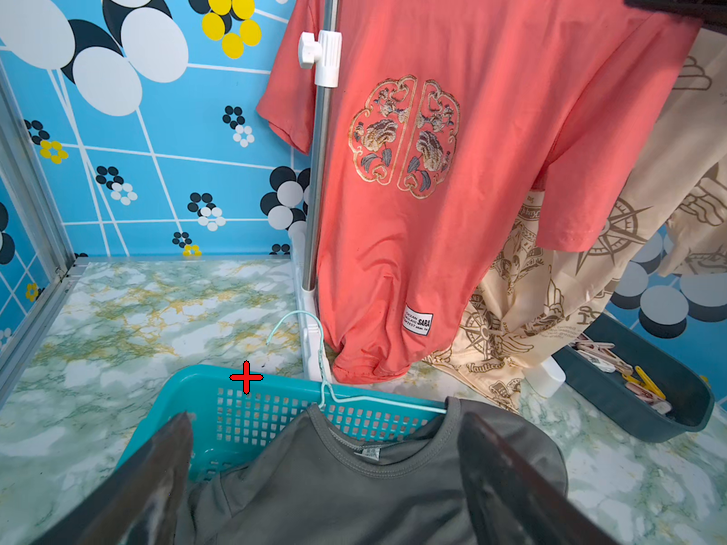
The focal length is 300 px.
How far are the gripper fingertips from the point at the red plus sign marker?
10.6 in, roughly.

